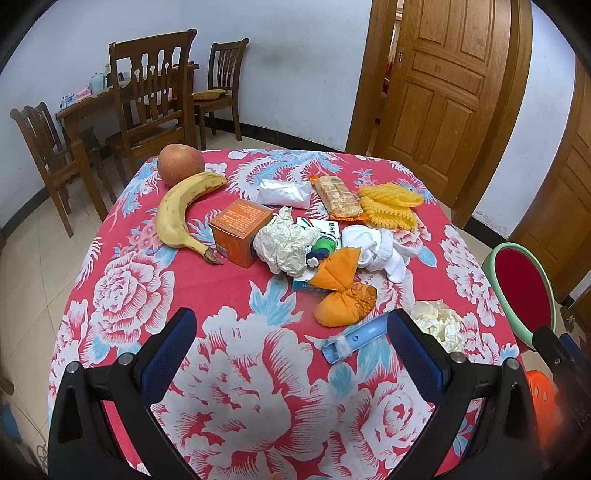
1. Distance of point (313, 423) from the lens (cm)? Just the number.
13.3
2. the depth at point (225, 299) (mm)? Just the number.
202
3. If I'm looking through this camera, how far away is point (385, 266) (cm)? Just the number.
22.6
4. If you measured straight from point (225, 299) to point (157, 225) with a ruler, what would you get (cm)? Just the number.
12.0
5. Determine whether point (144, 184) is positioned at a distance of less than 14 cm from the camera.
no
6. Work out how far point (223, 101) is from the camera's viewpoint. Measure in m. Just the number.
1.397
